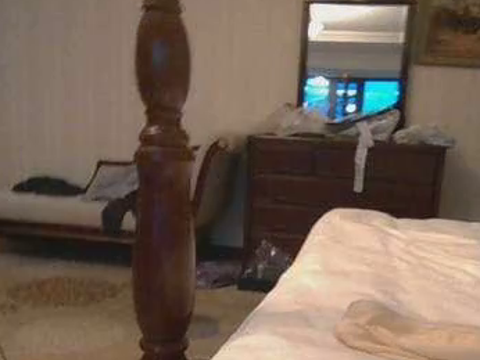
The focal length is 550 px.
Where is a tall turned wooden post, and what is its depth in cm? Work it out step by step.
Location: (167, 238)
Edges: (139, 170), (190, 170)
Size in the image = 190 - 139 = 51 px
True size ~ 7.4 cm
Distance = focal length * true size / size in the image = 550 * 7.4 / 51 = 79.8 cm
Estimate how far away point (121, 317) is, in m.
2.611
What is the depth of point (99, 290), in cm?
303.0
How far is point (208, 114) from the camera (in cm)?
385.8
